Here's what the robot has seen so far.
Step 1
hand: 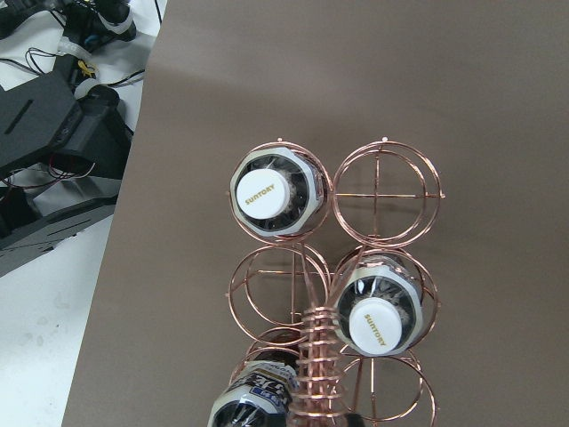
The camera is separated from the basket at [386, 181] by 46.2 centimeters.
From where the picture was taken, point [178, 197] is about 47.9 centimeters away.
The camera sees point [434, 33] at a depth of 45.0 centimeters.
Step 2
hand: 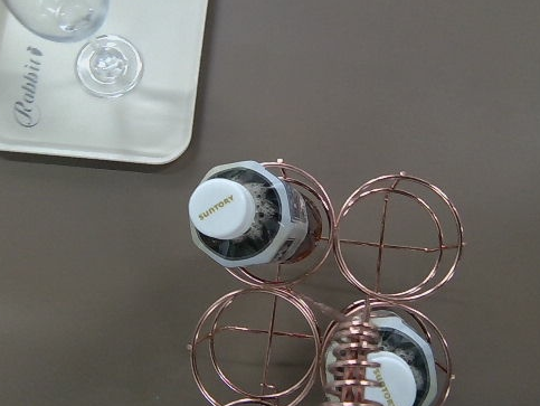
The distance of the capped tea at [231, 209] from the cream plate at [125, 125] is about 30.3 centimeters.
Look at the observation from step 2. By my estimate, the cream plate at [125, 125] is 55.6 centimeters from the camera.
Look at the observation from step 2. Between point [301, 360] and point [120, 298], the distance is 19.1 centimeters.
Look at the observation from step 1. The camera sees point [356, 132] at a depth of 46.1 centimeters.
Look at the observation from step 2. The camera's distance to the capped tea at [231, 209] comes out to 29.5 centimeters.
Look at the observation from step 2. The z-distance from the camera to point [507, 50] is 57.8 centimeters.
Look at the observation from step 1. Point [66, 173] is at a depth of 54.4 centimeters.
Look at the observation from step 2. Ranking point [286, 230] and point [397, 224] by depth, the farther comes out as point [397, 224].
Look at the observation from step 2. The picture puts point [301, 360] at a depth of 51.7 centimeters.
